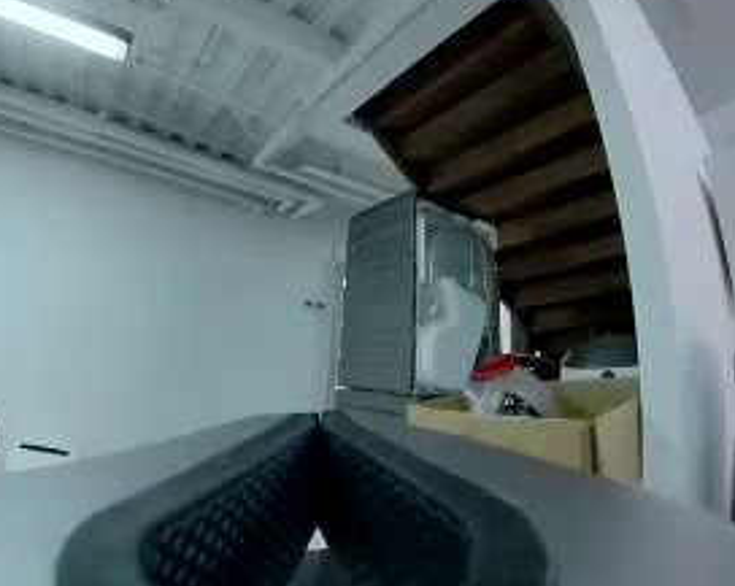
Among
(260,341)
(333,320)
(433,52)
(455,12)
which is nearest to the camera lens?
(455,12)

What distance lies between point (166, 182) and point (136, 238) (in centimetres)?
53.6

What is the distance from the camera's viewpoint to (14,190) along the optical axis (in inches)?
84.71

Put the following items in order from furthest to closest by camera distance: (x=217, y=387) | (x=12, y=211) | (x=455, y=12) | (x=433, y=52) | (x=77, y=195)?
(x=217, y=387) → (x=77, y=195) → (x=12, y=211) → (x=433, y=52) → (x=455, y=12)

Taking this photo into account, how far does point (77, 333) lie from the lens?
2389mm

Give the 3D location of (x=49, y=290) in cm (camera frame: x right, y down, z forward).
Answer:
(-213.2, 6.4, 229.0)

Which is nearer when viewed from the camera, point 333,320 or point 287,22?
point 287,22

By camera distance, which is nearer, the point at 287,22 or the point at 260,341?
the point at 287,22

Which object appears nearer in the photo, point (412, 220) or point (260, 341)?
point (412, 220)

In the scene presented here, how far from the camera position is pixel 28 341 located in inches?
85.59

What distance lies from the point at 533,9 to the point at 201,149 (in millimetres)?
2663

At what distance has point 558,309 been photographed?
9.826 feet

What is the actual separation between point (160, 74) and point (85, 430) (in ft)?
7.76

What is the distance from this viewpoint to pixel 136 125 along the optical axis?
8.652 feet

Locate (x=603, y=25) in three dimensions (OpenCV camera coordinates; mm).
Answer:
(800, -825, 1050)

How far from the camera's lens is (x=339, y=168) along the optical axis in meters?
3.00

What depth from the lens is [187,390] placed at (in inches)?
112.39

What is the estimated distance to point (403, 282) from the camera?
5.505 feet

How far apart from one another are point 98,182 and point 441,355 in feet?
8.81

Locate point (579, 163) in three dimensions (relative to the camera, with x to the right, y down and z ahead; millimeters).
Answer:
(1140, -646, 1967)

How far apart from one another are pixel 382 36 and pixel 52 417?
302.3cm

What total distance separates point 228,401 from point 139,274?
1185 millimetres

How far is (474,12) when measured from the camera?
57.37 inches
